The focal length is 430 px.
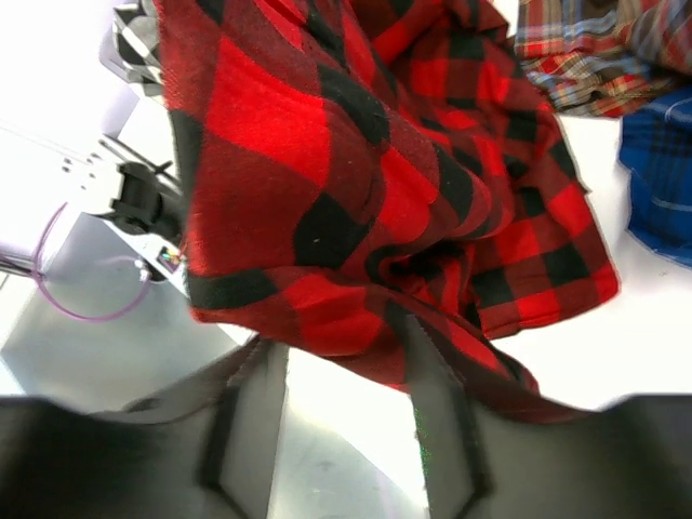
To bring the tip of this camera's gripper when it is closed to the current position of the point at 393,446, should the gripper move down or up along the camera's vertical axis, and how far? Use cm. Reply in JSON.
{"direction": "down", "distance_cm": 18.6}

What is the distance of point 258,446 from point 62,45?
86.2 cm

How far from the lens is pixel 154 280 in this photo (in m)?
0.682

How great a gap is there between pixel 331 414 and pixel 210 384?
0.459 meters

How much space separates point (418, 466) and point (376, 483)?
55 mm

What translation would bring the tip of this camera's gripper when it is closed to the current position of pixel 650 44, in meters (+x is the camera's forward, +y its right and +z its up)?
(0.206, 0.256, 0.205)

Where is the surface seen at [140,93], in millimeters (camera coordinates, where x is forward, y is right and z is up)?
(645, -323, 262)

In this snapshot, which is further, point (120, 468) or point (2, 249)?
point (2, 249)

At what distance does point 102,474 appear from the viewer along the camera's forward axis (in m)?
0.043

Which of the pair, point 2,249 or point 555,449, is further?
point 2,249

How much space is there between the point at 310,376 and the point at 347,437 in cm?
8.6

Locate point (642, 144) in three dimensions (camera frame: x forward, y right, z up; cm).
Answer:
(39.4, 27.5, 11.3)

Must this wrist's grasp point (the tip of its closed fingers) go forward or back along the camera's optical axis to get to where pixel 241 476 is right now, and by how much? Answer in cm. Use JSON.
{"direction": "back", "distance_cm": 6.8}

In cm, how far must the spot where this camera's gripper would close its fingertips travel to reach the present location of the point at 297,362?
41.7

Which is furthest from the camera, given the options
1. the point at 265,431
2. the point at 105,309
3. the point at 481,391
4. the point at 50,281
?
the point at 50,281

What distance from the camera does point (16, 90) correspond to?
686 mm

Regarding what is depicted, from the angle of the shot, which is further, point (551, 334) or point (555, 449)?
point (551, 334)

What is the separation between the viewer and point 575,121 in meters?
0.472

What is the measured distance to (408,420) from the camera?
0.476m

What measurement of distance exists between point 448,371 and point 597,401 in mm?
406

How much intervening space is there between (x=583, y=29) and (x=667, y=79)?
0.111 meters

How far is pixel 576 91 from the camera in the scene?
449 mm

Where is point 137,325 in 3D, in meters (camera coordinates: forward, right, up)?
(0.677, -0.342, -0.100)

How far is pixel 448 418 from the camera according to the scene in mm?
80

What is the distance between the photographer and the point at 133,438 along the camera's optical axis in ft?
0.149

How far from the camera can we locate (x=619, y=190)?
1.445 feet

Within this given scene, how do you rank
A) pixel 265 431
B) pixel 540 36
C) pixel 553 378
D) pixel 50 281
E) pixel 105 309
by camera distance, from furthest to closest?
1. pixel 50 281
2. pixel 105 309
3. pixel 540 36
4. pixel 553 378
5. pixel 265 431
